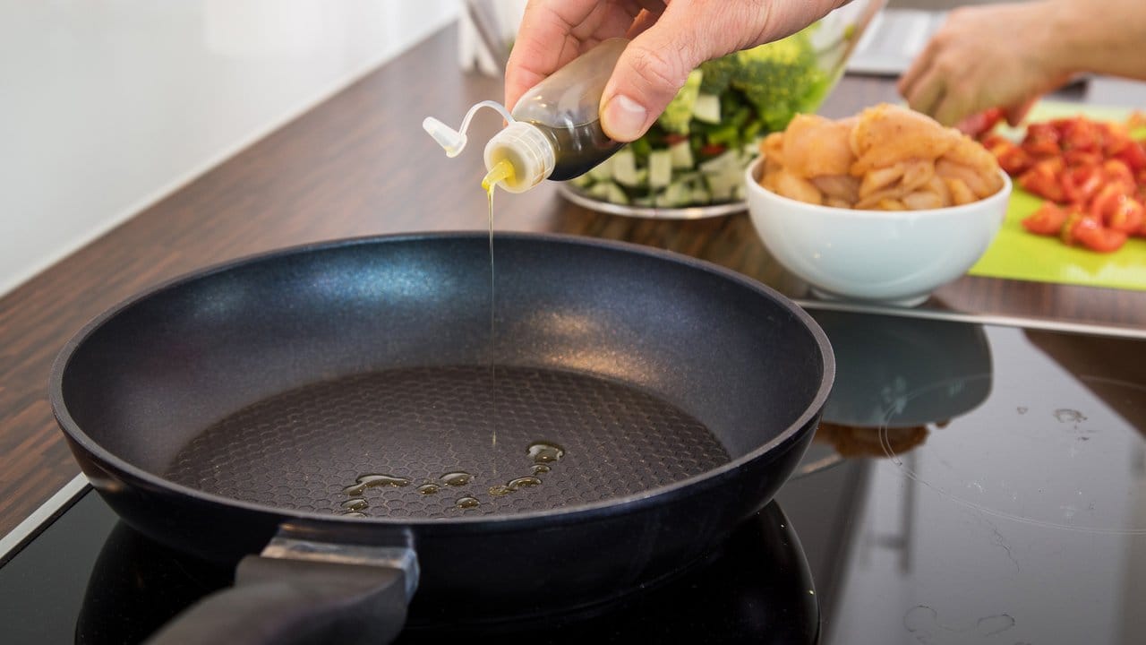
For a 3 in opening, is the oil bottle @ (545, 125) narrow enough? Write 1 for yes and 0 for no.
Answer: 1
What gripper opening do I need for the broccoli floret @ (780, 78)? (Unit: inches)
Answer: approx. 2.0 in
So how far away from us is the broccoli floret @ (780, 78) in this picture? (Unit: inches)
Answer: approx. 36.9 in
